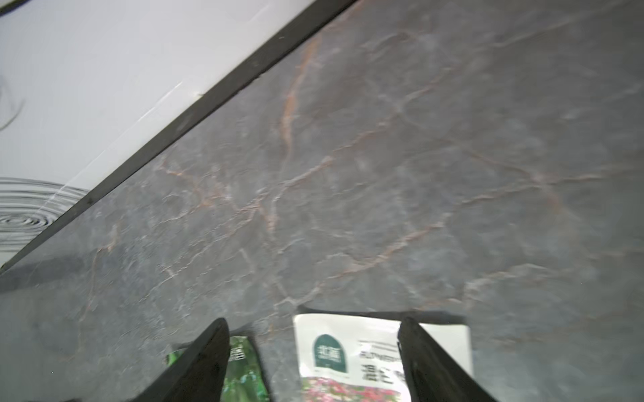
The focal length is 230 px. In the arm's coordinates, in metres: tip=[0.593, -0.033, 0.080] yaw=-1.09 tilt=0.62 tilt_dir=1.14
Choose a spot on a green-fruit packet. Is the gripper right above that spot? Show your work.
Green-fruit packet: at (245, 388)
Going straight down, the gripper lands at: (354, 280)
Gap right in the image ≈ -0.095 m
Gap up in the image ≈ -0.099 m
Image right, in the arm's axes = (cos(yaw), sin(yaw)) = (cos(-1.09), sin(-1.09)) = (0.462, -0.887)
Image up, in the arm's axes = (-sin(yaw), cos(yaw)) = (0.887, 0.462)
Move = gap right · image right + gap up · image up = -0.095 · (0.462, -0.887) + (-0.099) · (0.887, 0.462) = (-0.132, 0.039) m
Goal = tip + move = (0.593, -0.033) + (-0.132, 0.039) = (0.461, 0.006) m
Length of the move = √((-0.132)² + 0.039²) = 0.138 m
Lined up (within 0.02 m)? 0.138 ≥ 0.02, so no
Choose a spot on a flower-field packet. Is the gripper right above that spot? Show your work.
Flower-field packet: at (350, 362)
Going straight down, the gripper lands at: (354, 280)
Gap right in the image ≈ -0.003 m
Gap up in the image ≈ -0.054 m
Image right, in the arm's axes = (cos(yaw), sin(yaw)) = (cos(-1.09), sin(-1.09)) = (0.462, -0.887)
Image up, in the arm's axes = (-sin(yaw), cos(yaw)) = (0.887, 0.462)
Move = gap right · image right + gap up · image up = -0.003 · (0.462, -0.887) + (-0.054) · (0.887, 0.462) = (-0.049, -0.022) m
Goal = tip + move = (0.593, -0.033) + (-0.049, -0.022) = (0.544, -0.055) m
Length of the move = √((-0.049)² + (-0.022)²) = 0.054 m
Lined up (within 0.02 m)? 0.054 ≥ 0.02, so no
